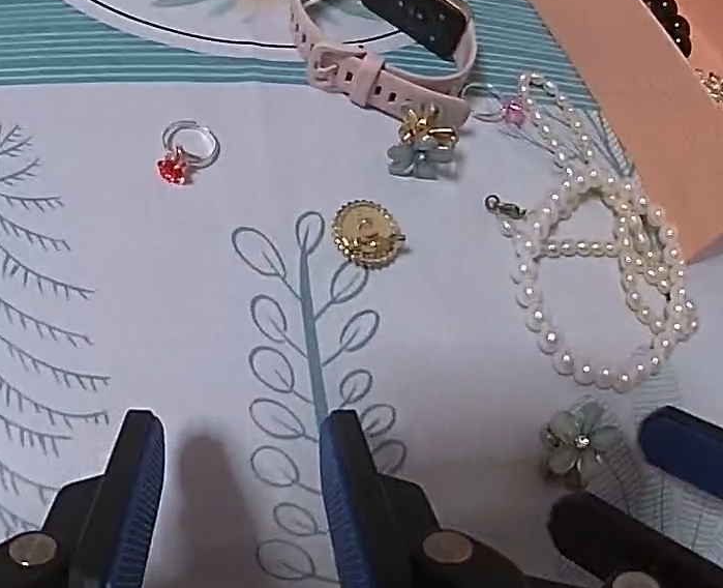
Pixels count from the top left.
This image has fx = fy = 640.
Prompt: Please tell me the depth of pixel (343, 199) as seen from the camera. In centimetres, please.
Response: 18.6 centimetres

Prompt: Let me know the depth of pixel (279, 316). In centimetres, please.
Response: 16.5 centimetres

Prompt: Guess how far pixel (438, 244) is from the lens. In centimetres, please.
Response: 18.8 centimetres

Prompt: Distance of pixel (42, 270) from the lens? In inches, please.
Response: 5.9 inches

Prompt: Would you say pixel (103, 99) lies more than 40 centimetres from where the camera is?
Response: No

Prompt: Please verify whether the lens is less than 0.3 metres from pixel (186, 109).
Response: Yes

